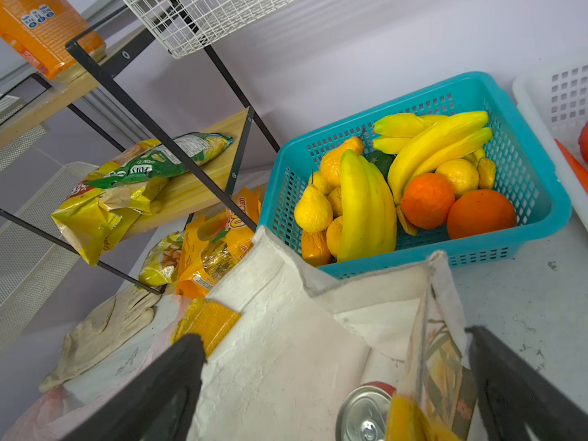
How wide is the orange toy fruit near (429, 197), for grasping purposes? In centimetres, please. Format: JSON
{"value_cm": 5.9}

I need the actual distance from the teal basket near (528, 181) to the orange toy fruit near (429, 197), not the on-screen one. In centimetres, please. Format: JSON
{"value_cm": 10.3}

Hey, which is nearer the camera, the orange toy fruit near (429, 197) or the teal basket? Format: JSON
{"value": "teal basket"}

